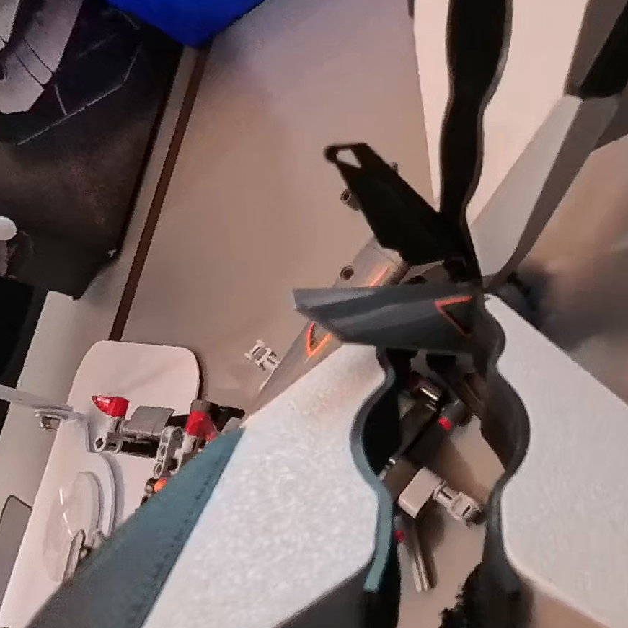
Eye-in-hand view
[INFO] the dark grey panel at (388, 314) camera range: 4.6 inches
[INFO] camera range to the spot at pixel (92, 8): 19.0 inches
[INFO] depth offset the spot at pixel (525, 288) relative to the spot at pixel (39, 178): -10.6 inches
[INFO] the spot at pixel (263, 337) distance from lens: 11.9 inches
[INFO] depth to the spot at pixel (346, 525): 2.9 inches
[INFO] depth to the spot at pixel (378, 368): 4.2 inches
